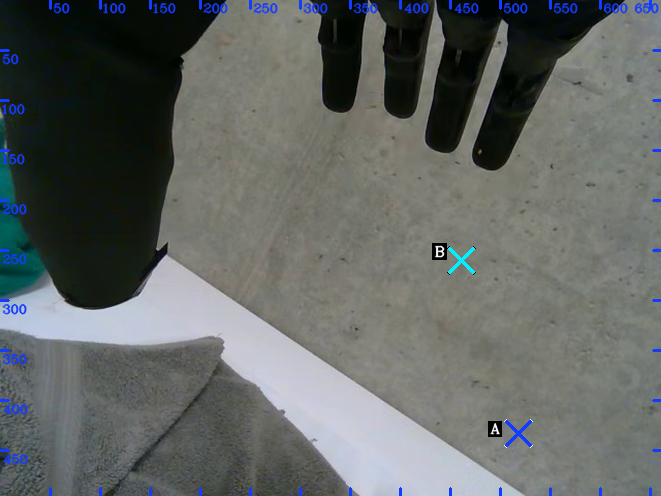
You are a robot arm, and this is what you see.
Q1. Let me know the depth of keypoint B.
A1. Roughly 63.1 centimetres

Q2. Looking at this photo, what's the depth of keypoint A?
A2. Roughly 61.1 centimetres

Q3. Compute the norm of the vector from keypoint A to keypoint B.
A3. Roughly 27.4 centimetres

